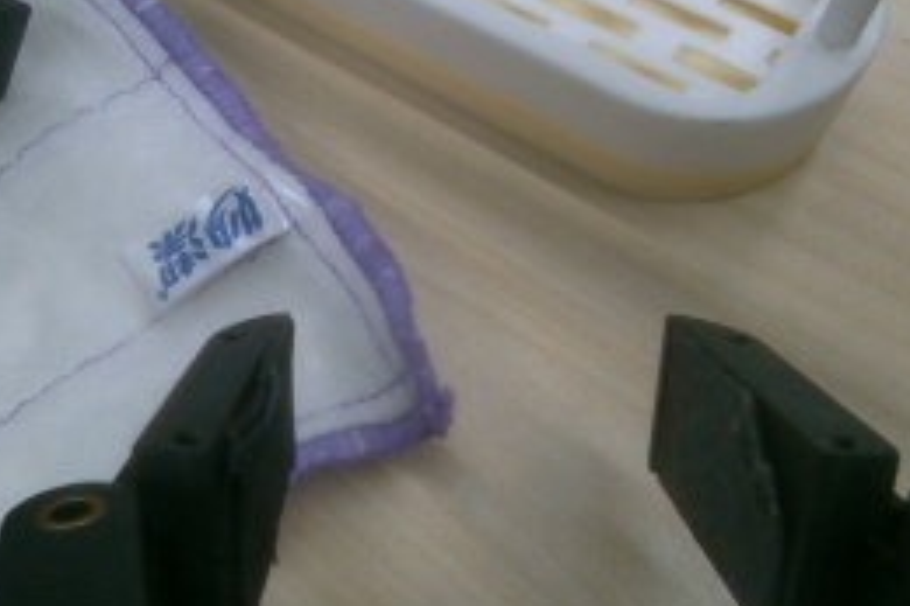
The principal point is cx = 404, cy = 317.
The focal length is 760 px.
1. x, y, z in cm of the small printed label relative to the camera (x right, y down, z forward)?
(-2.9, -1.7, 13.3)
